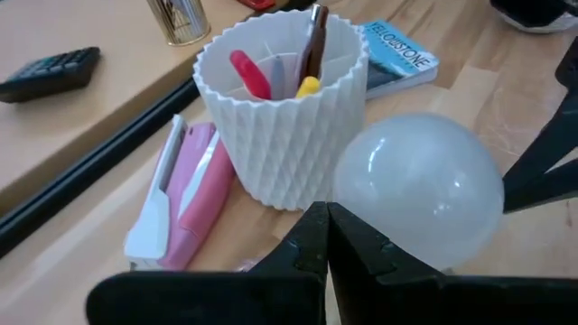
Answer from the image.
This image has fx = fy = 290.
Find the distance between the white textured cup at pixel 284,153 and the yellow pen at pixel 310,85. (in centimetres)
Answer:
4.9 cm
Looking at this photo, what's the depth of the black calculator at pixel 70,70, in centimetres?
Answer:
41.0 cm
